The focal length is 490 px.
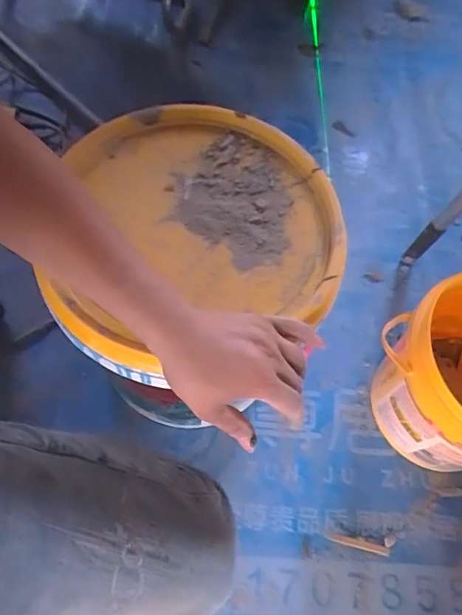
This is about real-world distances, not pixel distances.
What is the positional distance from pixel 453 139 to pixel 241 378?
84.2 cm

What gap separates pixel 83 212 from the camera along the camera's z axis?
37.3cm

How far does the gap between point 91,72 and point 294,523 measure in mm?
854

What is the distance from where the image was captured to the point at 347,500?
0.712 m

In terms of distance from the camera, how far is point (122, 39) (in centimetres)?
96.2

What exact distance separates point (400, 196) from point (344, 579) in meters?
0.655

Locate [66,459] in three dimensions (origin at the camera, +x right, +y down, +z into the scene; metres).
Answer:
(-0.148, 0.136, 0.444)

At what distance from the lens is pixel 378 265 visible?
2.879 ft

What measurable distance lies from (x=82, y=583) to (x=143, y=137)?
1.387 feet

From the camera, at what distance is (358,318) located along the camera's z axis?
2.651 feet

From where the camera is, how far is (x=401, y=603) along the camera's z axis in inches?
26.13

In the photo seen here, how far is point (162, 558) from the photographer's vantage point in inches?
16.57

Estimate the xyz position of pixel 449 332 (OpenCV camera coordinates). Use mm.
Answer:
(346, 39, 779)

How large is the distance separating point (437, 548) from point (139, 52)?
0.994 m

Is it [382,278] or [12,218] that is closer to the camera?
[12,218]

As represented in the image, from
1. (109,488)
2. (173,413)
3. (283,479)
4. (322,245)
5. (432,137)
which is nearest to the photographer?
(109,488)

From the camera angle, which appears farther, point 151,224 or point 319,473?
point 319,473

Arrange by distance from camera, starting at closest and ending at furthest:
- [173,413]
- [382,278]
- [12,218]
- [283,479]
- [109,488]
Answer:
1. [12,218]
2. [109,488]
3. [173,413]
4. [283,479]
5. [382,278]

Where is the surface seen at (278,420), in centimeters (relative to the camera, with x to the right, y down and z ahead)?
(7.2, 17.1, 74.6)

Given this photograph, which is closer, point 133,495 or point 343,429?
point 133,495

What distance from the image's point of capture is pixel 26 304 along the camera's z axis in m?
0.807

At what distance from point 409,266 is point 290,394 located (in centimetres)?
55.6

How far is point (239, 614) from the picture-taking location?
2.089ft
